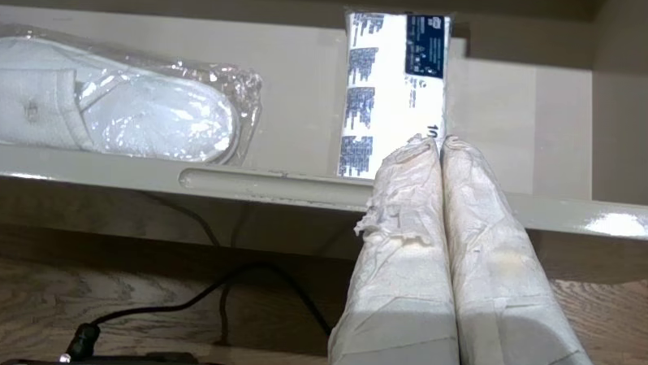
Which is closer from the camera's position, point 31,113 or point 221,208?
point 221,208

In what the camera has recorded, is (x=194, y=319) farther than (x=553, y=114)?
Yes

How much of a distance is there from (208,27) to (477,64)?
284 millimetres

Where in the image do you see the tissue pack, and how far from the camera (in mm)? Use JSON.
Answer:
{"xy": [395, 89], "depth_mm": 485}

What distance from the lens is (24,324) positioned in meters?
0.918

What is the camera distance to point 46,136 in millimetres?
515

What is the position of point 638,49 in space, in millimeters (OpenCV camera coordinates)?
(255, -109, 399)

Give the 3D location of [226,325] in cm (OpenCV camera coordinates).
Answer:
(-15.4, 23.1, 87.3)

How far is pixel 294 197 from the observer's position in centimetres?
30.0

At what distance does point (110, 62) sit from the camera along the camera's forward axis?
543 millimetres

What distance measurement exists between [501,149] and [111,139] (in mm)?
365

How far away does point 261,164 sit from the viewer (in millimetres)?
530

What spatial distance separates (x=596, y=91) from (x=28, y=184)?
476 millimetres

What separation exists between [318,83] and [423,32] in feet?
0.386

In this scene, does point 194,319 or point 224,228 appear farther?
point 194,319

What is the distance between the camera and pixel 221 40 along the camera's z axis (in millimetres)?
570

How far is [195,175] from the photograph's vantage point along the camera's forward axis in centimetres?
31.2

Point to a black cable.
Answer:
[198,297]

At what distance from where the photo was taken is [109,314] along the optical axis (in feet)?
2.923
